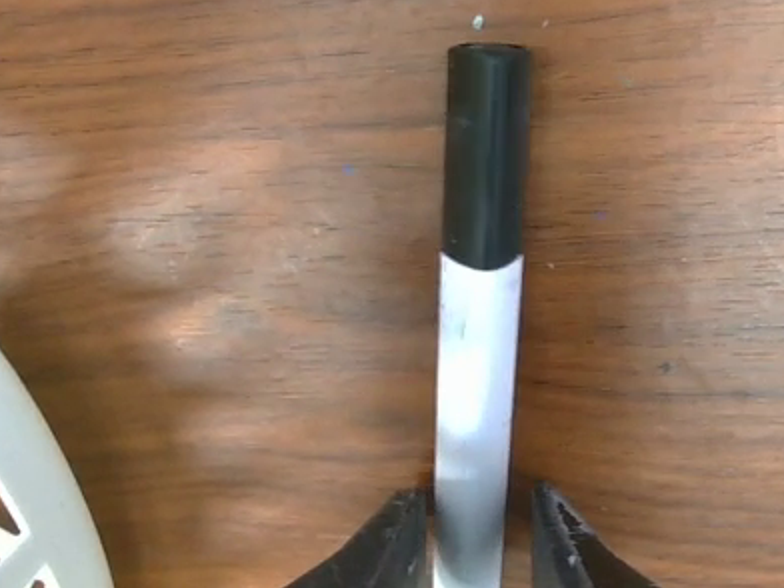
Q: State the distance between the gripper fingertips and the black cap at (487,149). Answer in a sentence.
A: The fingertips are 2.7 inches from the black cap at (487,149).
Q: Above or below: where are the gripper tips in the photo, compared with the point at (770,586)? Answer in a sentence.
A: The gripper tips appear above the point at (770,586) in the photo.
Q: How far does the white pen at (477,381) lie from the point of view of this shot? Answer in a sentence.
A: It's roughly 5.0 inches from the lens.
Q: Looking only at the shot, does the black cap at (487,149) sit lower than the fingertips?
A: No.
